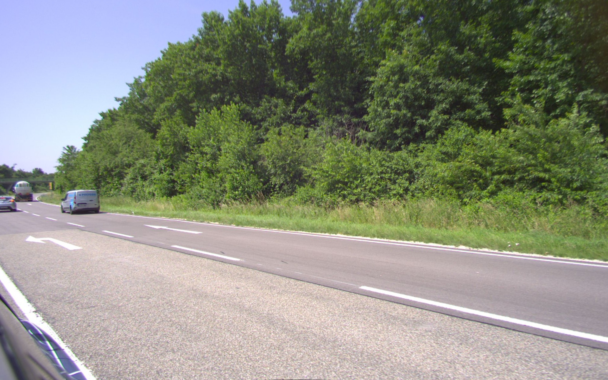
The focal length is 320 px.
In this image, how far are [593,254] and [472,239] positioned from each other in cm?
233

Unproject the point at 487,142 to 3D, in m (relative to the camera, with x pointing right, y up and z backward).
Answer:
(7.45, 1.78, -12.50)

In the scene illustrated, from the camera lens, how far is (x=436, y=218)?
10895 millimetres

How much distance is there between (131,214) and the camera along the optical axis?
2387 centimetres

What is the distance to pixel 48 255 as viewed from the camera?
794cm

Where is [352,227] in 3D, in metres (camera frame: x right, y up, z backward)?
(1.90, -1.35, -11.31)

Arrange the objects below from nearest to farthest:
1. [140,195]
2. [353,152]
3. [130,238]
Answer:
[130,238], [353,152], [140,195]

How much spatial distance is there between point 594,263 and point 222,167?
59.1ft

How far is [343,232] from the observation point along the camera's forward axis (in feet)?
35.0

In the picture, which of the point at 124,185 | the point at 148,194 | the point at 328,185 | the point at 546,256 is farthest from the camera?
the point at 124,185

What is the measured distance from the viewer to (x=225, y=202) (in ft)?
71.3

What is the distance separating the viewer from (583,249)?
689 centimetres

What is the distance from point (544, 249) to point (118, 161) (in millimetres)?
41900

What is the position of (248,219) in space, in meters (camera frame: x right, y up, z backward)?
(-2.45, -1.44, -15.17)

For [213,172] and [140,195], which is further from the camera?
[140,195]

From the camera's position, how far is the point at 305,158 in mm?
22428

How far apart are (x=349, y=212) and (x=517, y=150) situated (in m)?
6.69

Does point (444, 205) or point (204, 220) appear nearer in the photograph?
point (444, 205)

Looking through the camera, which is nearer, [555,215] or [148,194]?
[555,215]

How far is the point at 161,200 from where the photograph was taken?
1027 inches

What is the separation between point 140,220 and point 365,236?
14051 millimetres

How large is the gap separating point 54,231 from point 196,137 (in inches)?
462

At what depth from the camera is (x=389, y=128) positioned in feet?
74.2
